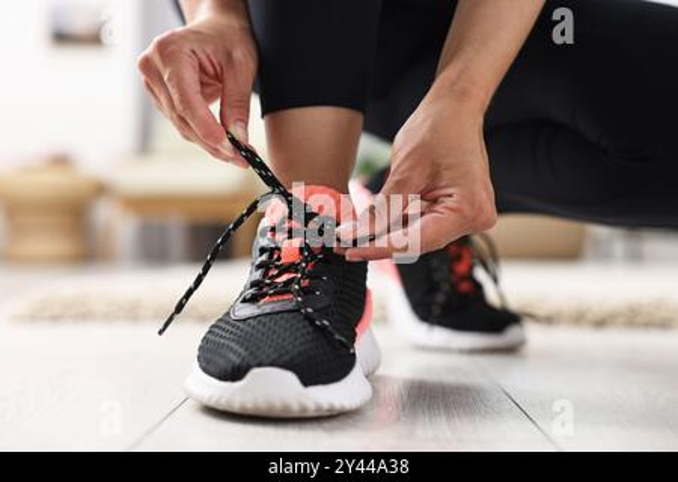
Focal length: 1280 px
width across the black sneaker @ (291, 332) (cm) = 9.3
